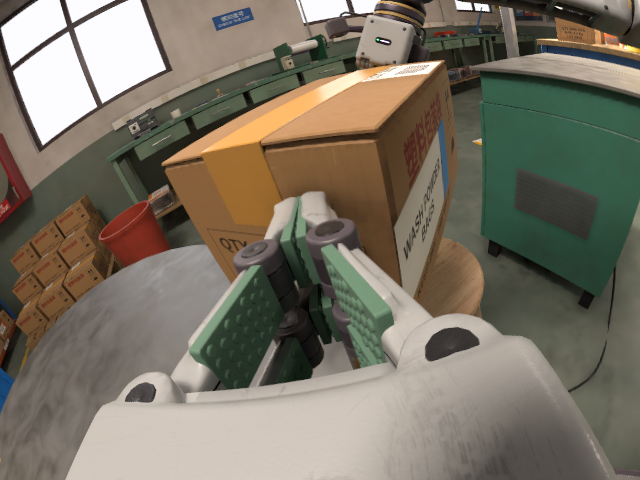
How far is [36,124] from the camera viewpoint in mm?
1682

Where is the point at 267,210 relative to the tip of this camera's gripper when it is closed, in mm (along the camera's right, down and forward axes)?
(-26, -24, 23)

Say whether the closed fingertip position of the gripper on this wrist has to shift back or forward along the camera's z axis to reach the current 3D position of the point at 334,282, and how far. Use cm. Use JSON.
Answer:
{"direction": "back", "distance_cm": 5.5}

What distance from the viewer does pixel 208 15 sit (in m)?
2.083

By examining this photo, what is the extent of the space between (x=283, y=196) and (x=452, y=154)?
207mm

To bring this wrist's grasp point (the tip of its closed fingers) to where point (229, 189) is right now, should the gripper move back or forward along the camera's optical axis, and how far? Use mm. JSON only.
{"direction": "forward", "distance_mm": 28}

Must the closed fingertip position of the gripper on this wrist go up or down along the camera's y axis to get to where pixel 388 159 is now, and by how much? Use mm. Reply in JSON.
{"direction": "up", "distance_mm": 38}

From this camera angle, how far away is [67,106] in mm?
1819

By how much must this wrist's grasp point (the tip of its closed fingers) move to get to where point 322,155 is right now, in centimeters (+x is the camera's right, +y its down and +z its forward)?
(0.3, -4.2, -1.6)

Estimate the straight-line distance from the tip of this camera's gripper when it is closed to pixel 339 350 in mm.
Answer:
132

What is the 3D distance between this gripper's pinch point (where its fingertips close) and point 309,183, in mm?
33

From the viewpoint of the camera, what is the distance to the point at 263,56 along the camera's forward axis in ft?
8.290

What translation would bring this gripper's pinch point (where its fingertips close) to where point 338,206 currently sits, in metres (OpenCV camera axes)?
(0.010, -0.023, -0.002)

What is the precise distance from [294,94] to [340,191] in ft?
0.575

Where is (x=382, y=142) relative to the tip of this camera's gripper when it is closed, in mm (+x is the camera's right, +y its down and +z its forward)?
(25, -43, -30)

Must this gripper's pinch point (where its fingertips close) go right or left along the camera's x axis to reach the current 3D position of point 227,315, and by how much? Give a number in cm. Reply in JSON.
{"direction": "left", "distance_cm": 2.0}

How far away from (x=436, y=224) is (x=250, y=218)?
12.9cm

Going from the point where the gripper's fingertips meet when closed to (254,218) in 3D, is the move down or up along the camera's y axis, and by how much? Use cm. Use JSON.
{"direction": "up", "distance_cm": 2.0}

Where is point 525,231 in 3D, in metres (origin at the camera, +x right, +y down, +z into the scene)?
(0.749, -0.031, 0.867)

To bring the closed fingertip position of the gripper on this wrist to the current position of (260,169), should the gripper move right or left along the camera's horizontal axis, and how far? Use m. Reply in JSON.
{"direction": "left", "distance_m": 0.027}
